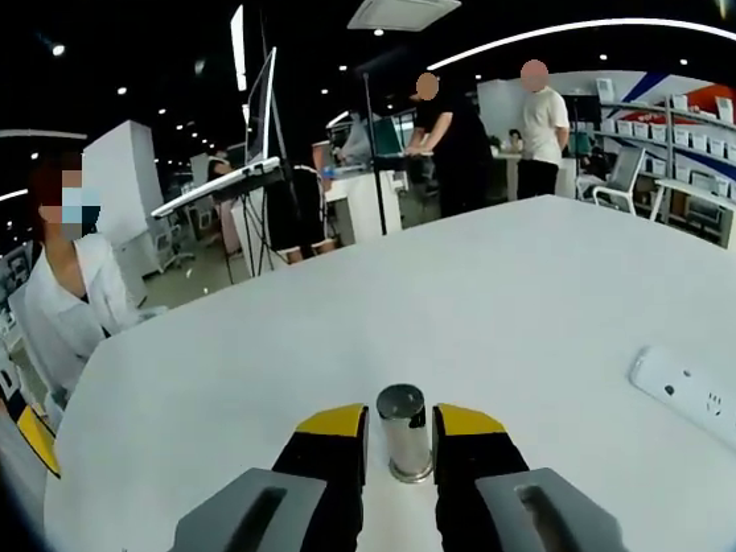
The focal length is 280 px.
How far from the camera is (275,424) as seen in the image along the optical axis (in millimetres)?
169

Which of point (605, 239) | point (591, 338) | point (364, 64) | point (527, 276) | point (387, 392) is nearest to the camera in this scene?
point (387, 392)

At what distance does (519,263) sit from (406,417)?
1.001 ft

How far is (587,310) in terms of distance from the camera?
8.33 inches

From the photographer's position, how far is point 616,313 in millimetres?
194

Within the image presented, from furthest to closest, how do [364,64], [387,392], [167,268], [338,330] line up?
[167,268] > [364,64] > [338,330] > [387,392]

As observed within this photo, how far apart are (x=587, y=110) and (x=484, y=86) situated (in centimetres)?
225.0

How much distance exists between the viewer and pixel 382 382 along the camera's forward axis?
0.194 metres

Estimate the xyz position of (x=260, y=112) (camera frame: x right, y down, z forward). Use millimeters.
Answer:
(-234, -349, 497)

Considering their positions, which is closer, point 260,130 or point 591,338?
point 591,338

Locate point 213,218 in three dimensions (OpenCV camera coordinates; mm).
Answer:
(-2442, -908, 3874)

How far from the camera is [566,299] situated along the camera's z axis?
237 millimetres

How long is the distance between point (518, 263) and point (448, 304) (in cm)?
13.5

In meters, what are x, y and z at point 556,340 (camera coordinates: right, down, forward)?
(0.157, 0.053, 0.191)

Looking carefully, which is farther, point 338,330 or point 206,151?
point 206,151

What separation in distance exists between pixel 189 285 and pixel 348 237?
197.1 centimetres

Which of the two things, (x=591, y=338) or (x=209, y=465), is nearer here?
(x=209, y=465)

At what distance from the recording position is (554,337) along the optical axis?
19.5 cm

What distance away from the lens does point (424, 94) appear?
1.533 meters

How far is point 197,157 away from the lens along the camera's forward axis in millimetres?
3828

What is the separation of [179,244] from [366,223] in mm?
3348

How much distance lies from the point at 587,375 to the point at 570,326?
6.2cm

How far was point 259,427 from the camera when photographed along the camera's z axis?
0.167 metres
